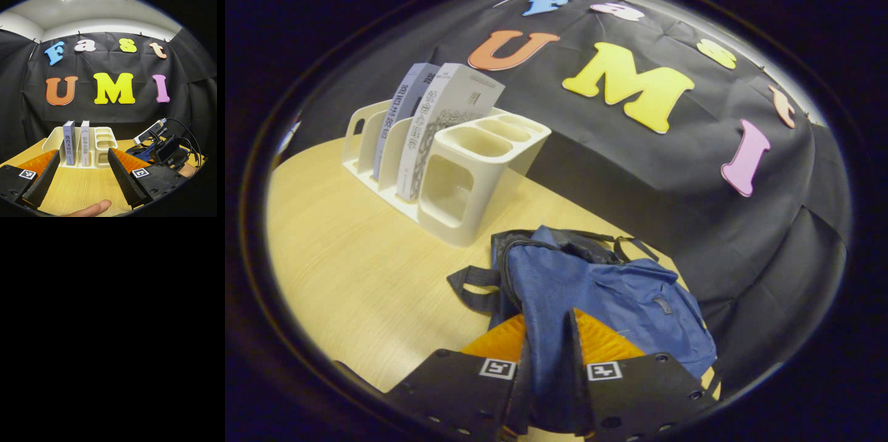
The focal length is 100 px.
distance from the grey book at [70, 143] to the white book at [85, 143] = 6.6 cm
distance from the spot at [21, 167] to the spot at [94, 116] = 69.3 cm
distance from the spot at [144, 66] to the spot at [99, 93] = 52.7 cm
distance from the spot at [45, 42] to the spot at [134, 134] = 155.1 cm
